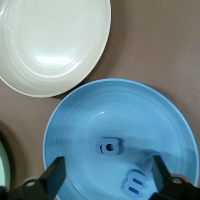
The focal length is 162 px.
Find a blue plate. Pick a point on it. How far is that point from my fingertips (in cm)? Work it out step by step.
Where the fingertips would meet: at (108, 159), depth ≈ 16.4 cm
Blue plate: at (123, 108), depth ≈ 21.5 cm
Forward = object depth − fingertip depth = 21.5 − 16.4 = 5.1 cm
Right of the fingertips ≈ 1.6 cm
Down from the fingertips ≈ -4.9 cm
Straight-line distance = √(forward² + right² + down²) = √(5.1² + 1.6² + (-4.9)²) = 7.3 cm
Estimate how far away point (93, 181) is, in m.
0.229
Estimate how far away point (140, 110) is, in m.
0.208
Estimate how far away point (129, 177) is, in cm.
21.4
